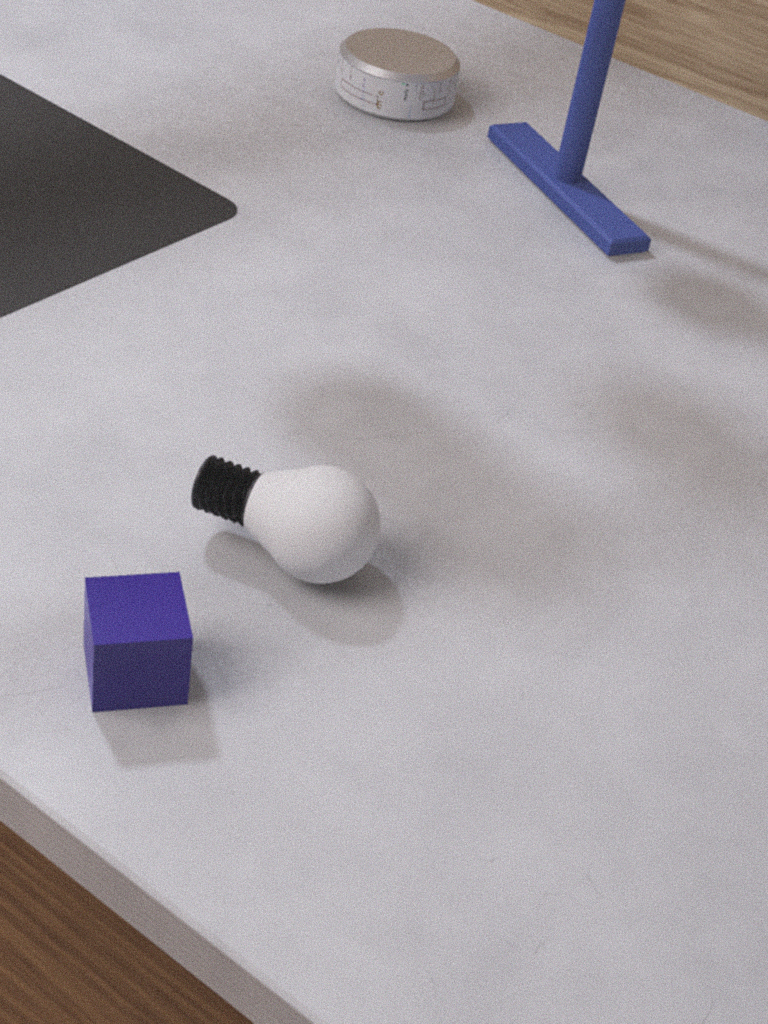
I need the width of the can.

~8.3 centimetres.

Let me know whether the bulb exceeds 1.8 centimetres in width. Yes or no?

Yes.

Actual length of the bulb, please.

~7.6 centimetres.

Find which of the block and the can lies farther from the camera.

The can.

